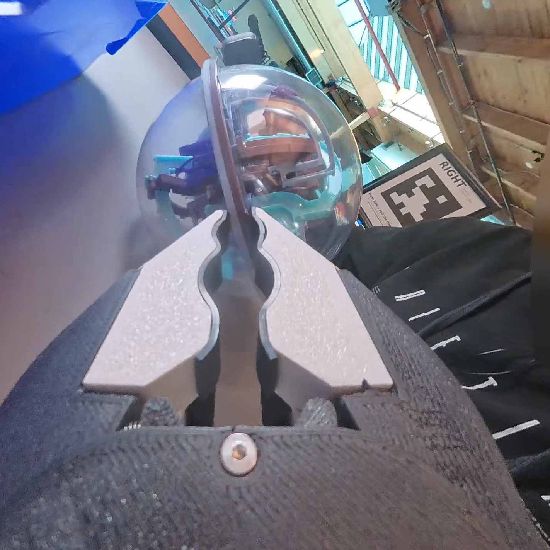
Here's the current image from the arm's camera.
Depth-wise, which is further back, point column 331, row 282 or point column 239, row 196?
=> point column 239, row 196
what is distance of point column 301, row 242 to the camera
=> The depth is 110 millimeters.
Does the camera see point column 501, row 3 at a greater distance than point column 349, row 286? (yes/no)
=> Yes
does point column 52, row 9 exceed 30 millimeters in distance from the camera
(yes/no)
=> Yes
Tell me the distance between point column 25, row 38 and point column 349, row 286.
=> The distance is about 128 millimeters.
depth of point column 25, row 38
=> 83 millimeters, roughly.
